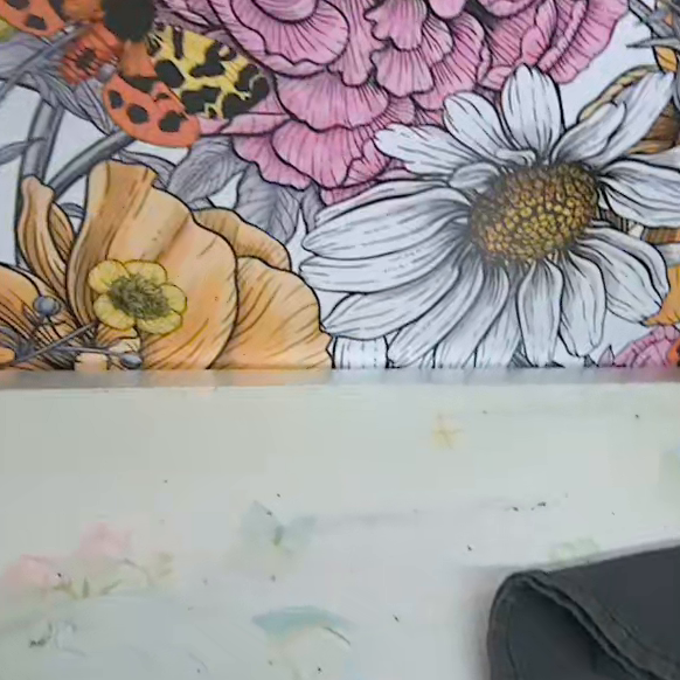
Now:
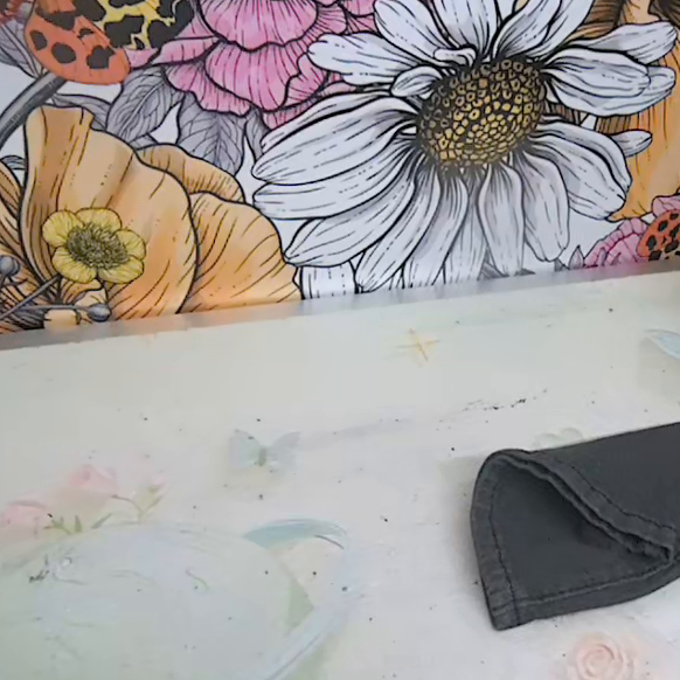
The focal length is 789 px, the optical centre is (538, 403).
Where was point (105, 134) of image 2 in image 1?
[165, 193]
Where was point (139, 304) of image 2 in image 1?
[172, 356]
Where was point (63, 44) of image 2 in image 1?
[138, 106]
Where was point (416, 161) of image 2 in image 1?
[463, 250]
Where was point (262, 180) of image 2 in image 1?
[311, 251]
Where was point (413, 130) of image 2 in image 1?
[464, 220]
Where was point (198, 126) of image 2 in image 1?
[256, 195]
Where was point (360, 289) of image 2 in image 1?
[391, 364]
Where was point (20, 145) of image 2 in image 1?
[80, 194]
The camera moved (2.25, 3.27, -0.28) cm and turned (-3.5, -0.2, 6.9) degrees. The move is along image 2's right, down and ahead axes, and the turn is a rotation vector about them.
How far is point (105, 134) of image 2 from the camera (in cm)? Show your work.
Same point in image 1: (165, 193)
Lens distortion: small, but non-square pixels can throw off triangulation
Depth by eye: about 50.2 cm
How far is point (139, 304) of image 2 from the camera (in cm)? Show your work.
Same point in image 1: (172, 356)
Lens distortion: small, but non-square pixels can throw off triangulation
Depth by eye: about 58.1 cm
